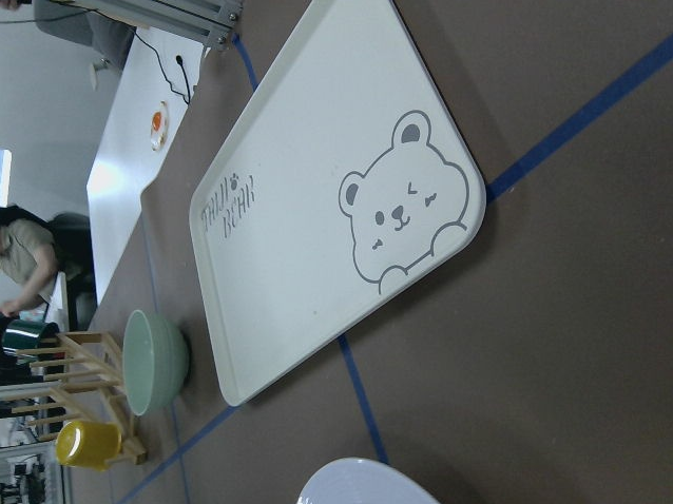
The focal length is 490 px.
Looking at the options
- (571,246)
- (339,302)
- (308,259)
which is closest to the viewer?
(571,246)

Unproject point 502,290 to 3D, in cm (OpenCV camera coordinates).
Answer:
(9.2, 2.1, 26.8)

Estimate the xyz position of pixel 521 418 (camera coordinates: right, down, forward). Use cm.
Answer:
(9.7, 8.7, 25.5)

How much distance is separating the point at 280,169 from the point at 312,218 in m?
0.075

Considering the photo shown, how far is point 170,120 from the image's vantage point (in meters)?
1.016

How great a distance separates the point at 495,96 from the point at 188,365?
49.8cm

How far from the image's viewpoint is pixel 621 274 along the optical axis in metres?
0.221

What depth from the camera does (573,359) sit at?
23.6 centimetres

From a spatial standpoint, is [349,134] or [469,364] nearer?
[469,364]

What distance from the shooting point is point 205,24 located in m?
0.535

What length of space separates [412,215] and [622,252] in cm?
12.9

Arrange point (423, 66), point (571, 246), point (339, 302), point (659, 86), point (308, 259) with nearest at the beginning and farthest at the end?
point (659, 86) < point (571, 246) < point (423, 66) < point (339, 302) < point (308, 259)

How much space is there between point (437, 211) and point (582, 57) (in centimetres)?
11.2

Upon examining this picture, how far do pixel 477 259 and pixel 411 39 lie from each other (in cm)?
16.1

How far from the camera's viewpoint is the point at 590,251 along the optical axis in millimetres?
233

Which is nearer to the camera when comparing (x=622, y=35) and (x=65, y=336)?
(x=622, y=35)

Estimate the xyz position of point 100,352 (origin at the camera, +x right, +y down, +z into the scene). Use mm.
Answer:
(-478, 204, 986)

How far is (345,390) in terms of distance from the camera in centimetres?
37.0

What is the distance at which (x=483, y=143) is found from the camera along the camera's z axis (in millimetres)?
284

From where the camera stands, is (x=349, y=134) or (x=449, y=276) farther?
(x=349, y=134)

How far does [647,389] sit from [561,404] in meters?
0.041

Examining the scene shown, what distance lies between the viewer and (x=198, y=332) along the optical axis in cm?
60.2

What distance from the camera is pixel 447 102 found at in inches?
12.07
